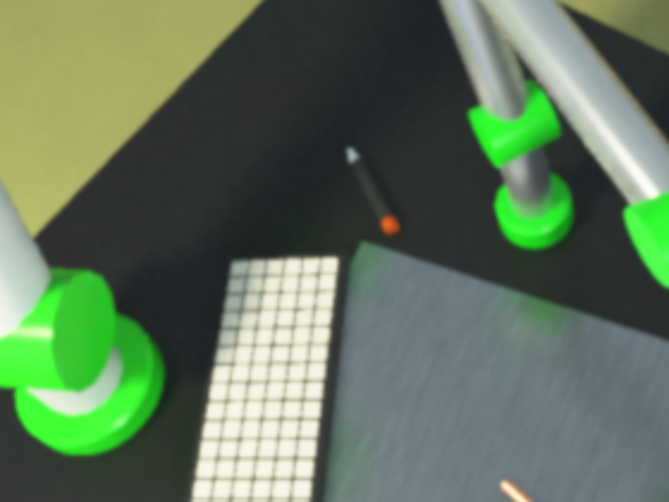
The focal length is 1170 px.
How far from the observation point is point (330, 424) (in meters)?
1.120

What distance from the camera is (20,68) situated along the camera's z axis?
252.4 centimetres

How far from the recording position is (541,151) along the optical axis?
1048mm

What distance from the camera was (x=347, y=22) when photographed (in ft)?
4.452

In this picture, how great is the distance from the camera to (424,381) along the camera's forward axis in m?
1.120

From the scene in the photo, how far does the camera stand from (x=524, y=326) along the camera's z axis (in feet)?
3.666

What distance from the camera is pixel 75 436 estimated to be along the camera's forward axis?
1156 millimetres

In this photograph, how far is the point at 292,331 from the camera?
3.837 feet
